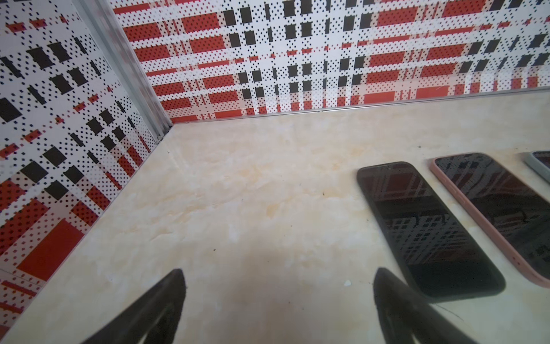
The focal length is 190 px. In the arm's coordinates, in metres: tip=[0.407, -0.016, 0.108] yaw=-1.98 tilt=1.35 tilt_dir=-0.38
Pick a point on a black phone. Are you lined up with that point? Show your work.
Black phone: pixel (447, 268)
Going straight down, the gripper lands at: (293, 337)
Offset right in the image ≈ 0.139 m
Offset up in the image ≈ 0.039 m
Image right, in the arm's axes = (cos(yaw), sin(yaw)) = (cos(-1.98), sin(-1.98)) = (-0.398, -0.917)
Image up, in the arm's axes = (-sin(yaw), cos(yaw)) = (0.917, -0.398)
Move = offset right × image right + offset up × image up = 0.139 × (-0.398, -0.917) + 0.039 × (0.917, -0.398) = (-0.020, -0.143) m
New position = tip + move = (0.407, -0.016) + (-0.020, -0.143) = (0.387, -0.159) m
Length of the move = √((-0.020)² + (-0.143)²) = 0.144 m
Lined up (within 0.02 m)? 0.144 ≥ 0.02, so no
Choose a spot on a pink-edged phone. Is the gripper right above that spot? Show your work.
Pink-edged phone: pixel (507, 208)
Going straight down, the gripper lands at: (293, 337)
Offset right in the image ≈ 0.229 m
Offset up in the image ≈ 0.088 m
Image right, in the arm's axes = (cos(yaw), sin(yaw)) = (cos(-1.98), sin(-1.98)) = (-0.398, -0.917)
Image up, in the arm's axes = (-sin(yaw), cos(yaw)) = (0.917, -0.398)
Move = offset right × image right + offset up × image up = 0.229 × (-0.398, -0.917) + 0.088 × (0.917, -0.398) = (-0.010, -0.245) m
New position = tip + move = (0.407, -0.016) + (-0.010, -0.245) = (0.397, -0.261) m
Length of the move = √((-0.010)² + (-0.245)²) = 0.245 m
Lined up (within 0.02 m)? 0.245 ≥ 0.02, so no
